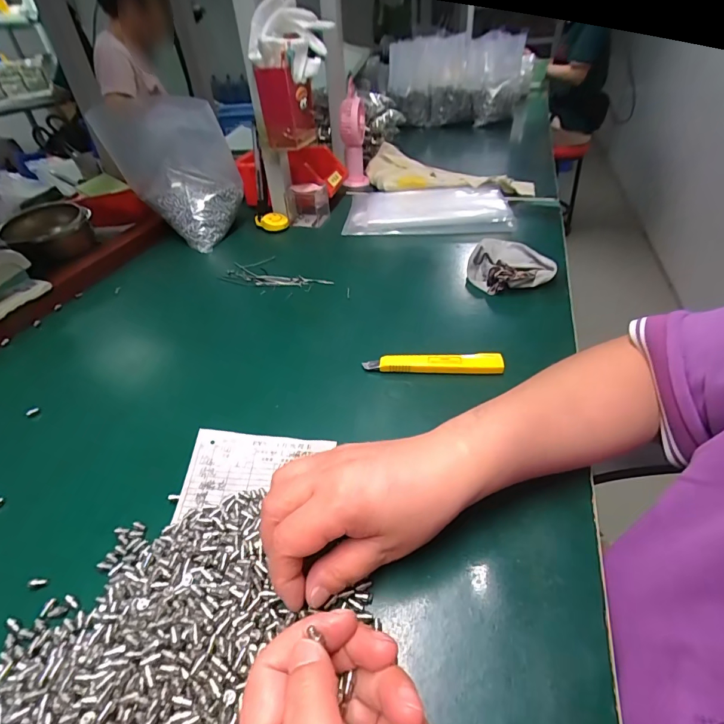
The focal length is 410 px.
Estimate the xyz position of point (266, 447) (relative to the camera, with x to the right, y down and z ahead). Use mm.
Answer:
(-76, 68, 325)

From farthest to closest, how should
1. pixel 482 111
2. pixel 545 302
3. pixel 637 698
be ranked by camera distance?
pixel 482 111, pixel 545 302, pixel 637 698

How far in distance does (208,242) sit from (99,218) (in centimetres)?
21.0

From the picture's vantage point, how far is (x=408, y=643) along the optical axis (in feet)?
0.729

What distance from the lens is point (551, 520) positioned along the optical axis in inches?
10.57

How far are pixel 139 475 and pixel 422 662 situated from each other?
259 millimetres

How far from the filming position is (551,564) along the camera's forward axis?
24.7 cm

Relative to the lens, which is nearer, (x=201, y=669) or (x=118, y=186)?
(x=201, y=669)

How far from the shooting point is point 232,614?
0.744ft

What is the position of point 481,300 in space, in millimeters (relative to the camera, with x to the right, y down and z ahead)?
(139, -71, 476)

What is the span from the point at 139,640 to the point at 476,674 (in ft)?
0.582

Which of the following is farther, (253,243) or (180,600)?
(253,243)

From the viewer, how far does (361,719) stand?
174 millimetres

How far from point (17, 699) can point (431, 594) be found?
0.726 feet

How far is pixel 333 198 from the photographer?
0.733m

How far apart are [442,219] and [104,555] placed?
1.918 ft

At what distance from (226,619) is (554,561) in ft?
0.636

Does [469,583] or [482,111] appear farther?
[482,111]

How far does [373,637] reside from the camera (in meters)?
0.179

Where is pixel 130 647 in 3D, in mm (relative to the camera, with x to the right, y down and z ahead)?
(-122, 150, 215)

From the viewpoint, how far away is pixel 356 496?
0.217 m

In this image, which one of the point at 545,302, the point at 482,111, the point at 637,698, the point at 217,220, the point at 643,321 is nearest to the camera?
the point at 637,698

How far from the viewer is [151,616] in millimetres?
225
